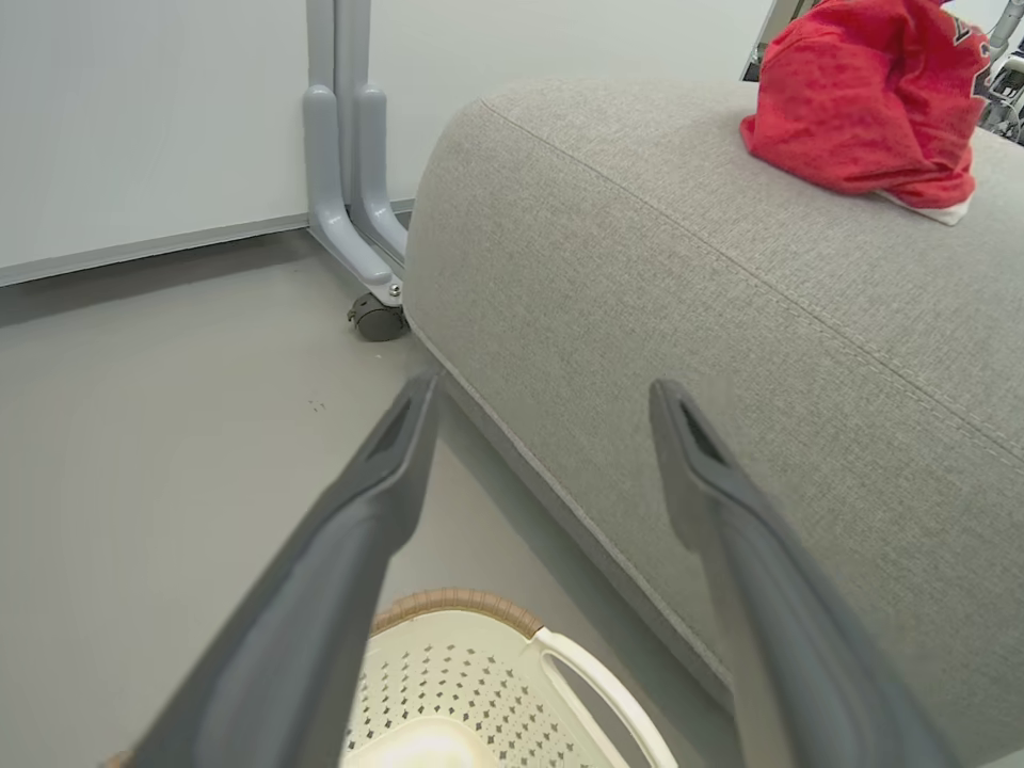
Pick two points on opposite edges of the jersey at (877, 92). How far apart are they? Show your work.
True span: about 12.8 cm
Edge pixels: (761, 57), (978, 122)
Span in the image = sqrt((978 - 761)^2 + (122 - 57)^2) = 227 px
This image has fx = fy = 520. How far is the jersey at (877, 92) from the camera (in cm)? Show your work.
Depth = focal length * true span / span in the image = 520 * 12.8 / 227 = 29.3 cm
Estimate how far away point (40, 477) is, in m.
0.418
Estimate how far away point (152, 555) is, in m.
0.399
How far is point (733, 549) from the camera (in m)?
0.070
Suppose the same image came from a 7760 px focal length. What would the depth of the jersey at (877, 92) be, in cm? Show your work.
Depth = focal length * true span / span in the image = 7760 * 12.8 / 227 = 437.6 cm
